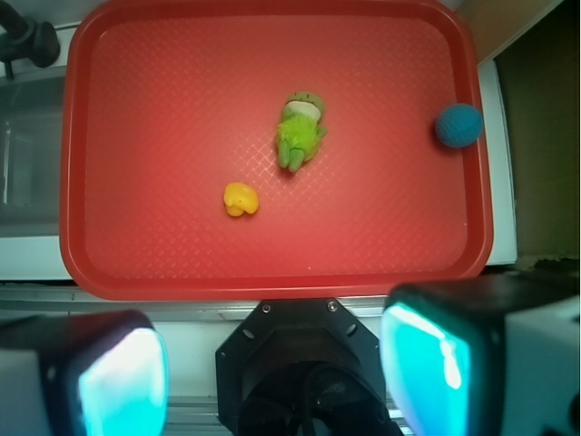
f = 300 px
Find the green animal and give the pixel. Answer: (300, 132)
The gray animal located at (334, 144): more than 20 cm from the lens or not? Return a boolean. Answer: not found
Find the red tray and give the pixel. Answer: (92, 263)
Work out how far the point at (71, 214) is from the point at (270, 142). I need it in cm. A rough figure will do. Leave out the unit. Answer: 20
